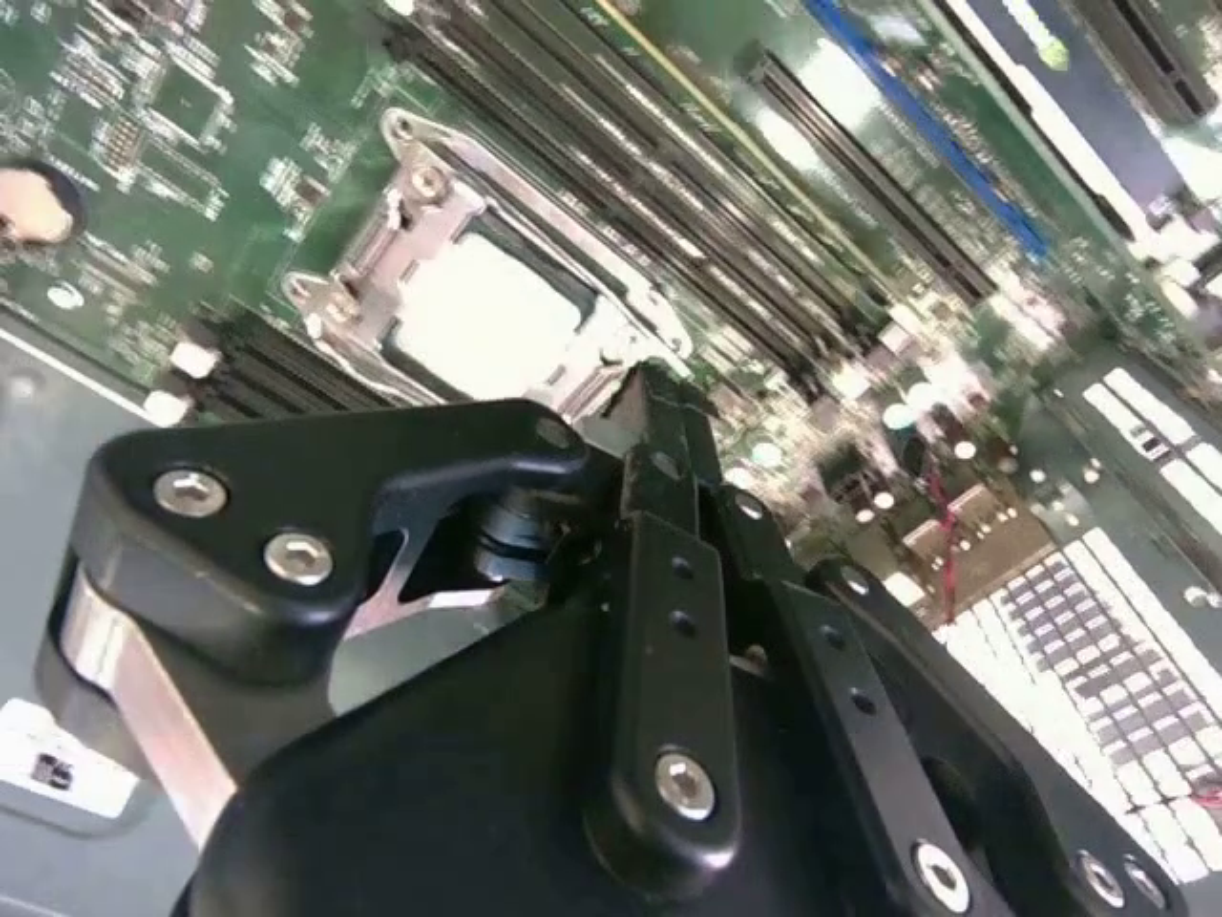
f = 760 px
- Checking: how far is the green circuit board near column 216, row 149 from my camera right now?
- Along the camera's viewing axis, the green circuit board near column 216, row 149 is 0.20 m out.
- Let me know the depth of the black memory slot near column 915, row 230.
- The black memory slot near column 915, row 230 sits 0.19 m from the camera.
